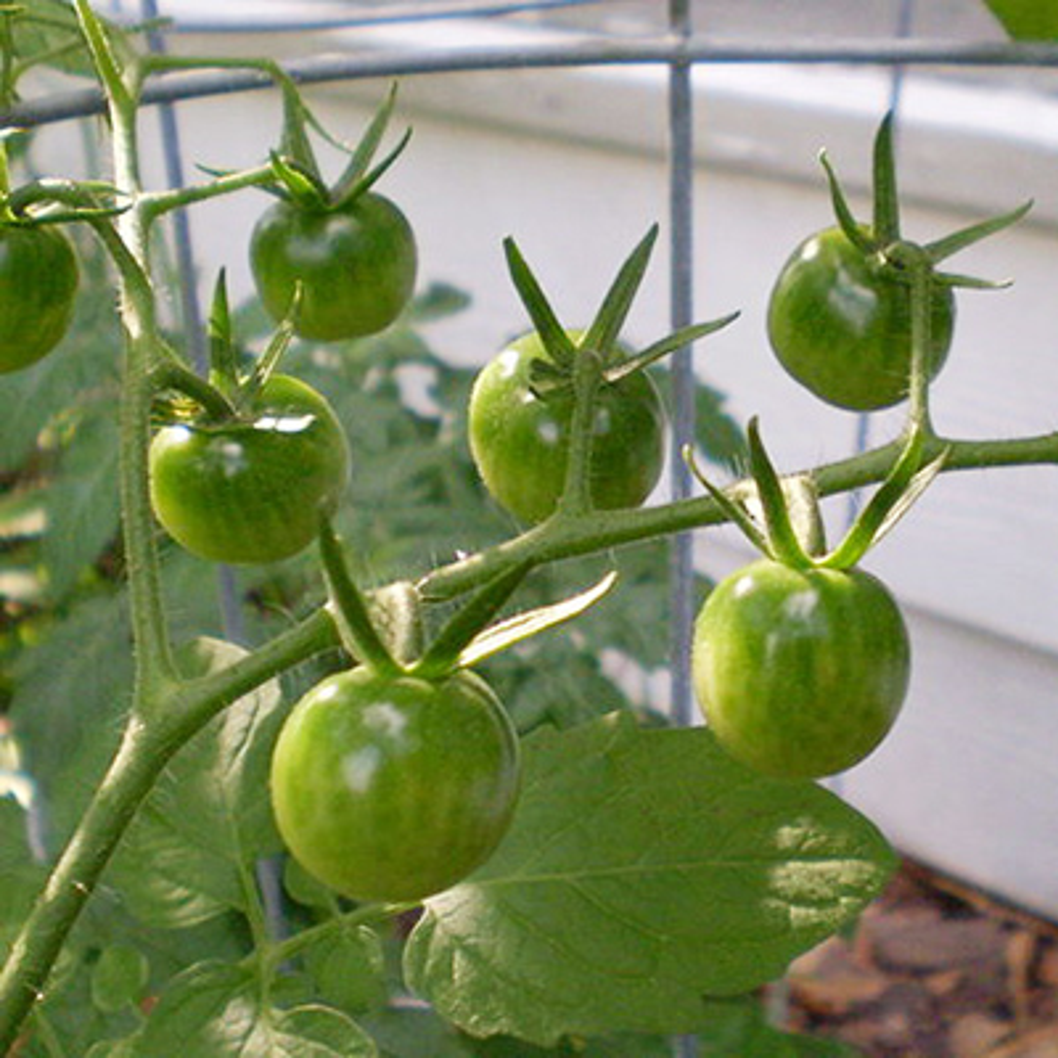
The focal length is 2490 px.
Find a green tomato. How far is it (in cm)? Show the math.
Position in the image: (395, 781)
Opposite edges: (276, 813), (517, 749)
Span in the image = sqrt((517 - 276)**2 + (813 - 749)**2) = 249 px
Physical span ~ 2.1 cm
Distance from the camera = focal length * physical span / span in the image = 2490 * 2.1 / 249 = 21.0 cm
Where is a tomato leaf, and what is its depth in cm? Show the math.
Position in the image: (638, 887)
Opposite edges: (406, 961), (860, 818)
Span in the image = sqrt((860 - 406)**2 + (961 - 818)**2) = 476 px
Physical span ~ 5.5 cm
Distance from the camera = focal length * physical span / span in the image = 2490 * 5.5 / 476 = 28.8 cm
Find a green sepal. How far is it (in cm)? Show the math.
Position in the image: (532, 622)
Opposite edges: (458, 659), (614, 583)
Span in the image = sqrt((614 - 458)**2 + (659 - 583)**2) = 174 px
Physical span ~ 1.4 cm
Distance from the camera = focal length * physical span / span in the image = 2490 * 1.4 / 174 = 20.0 cm
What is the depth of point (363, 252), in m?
0.275
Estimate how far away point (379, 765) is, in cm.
20.3
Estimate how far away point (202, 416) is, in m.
0.248
